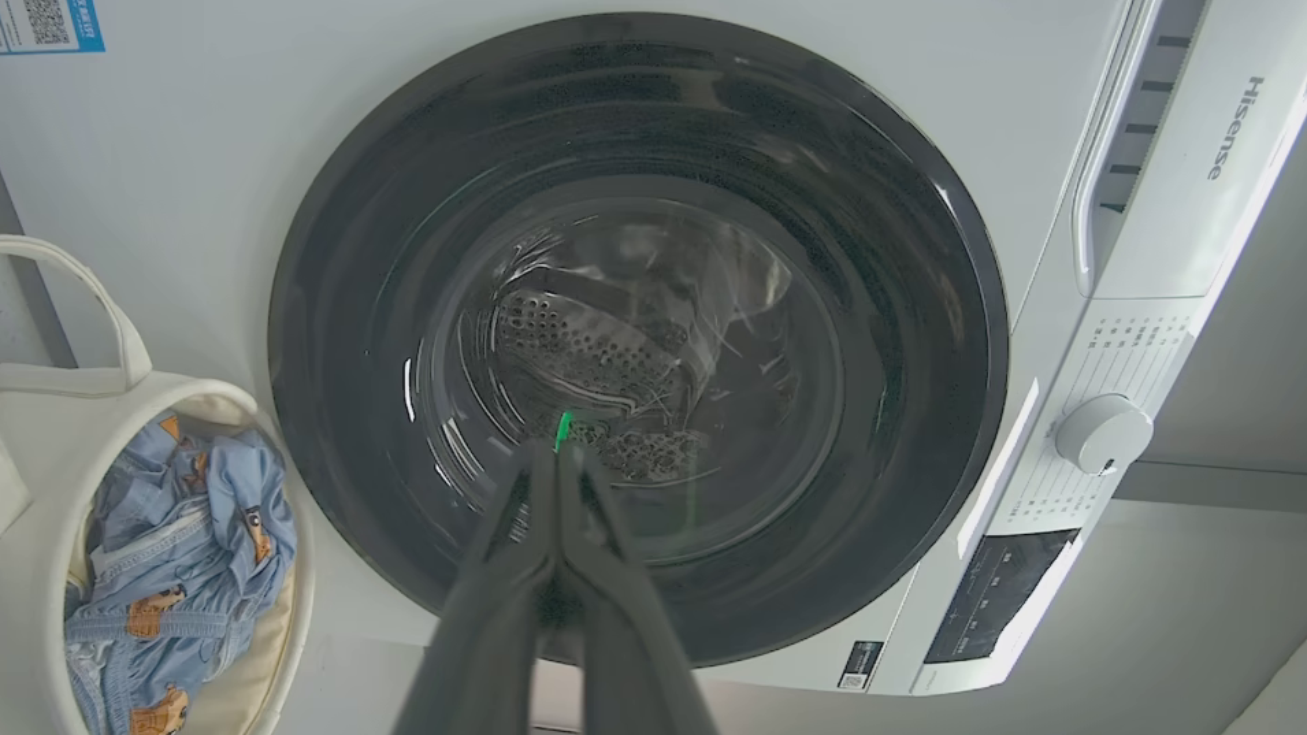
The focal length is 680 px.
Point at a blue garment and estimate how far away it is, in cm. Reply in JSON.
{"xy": [189, 513], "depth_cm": 44.1}
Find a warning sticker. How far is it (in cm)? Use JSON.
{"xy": [19, 3], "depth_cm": 39.4}
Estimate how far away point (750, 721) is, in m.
2.109
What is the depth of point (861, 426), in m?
0.475
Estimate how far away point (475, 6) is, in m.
0.368
